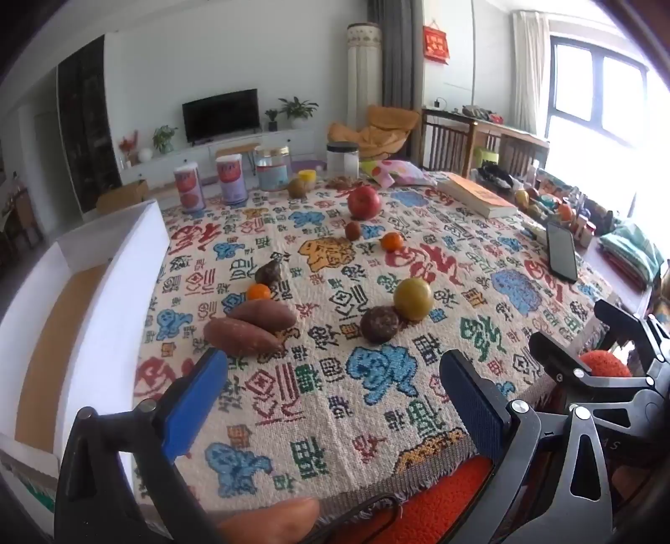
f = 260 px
What distance separates the spot at pixel (520, 409) from the spot at pixel (237, 435)? In inches, please. Just about 9.0 in.
The spot at pixel (336, 408) — depth? In inches, please. About 8.8 in from the camera.
More than 200 in between the camera and the spot at pixel (415, 152)? no
Tell me the distance from the viewpoint to the spot at pixel (402, 175). In inches, please. Depth: 25.4 in.
Determine whether the spot at pixel (394, 400) or the spot at pixel (520, 409) is closer to the camera. The spot at pixel (520, 409), by the look of it.
In the actual world, the spot at pixel (394, 400) is how far from the spot at pixel (415, 152)? In inches, please. My estimate is 106.4 in.
Between the spot at pixel (237, 435) and the spot at pixel (157, 96), what's closest to the camera? Looks like the spot at pixel (237, 435).
Work out how far the spot at pixel (402, 175) is from the spot at pixel (157, 96). In inches, please. It's about 119.9 in.
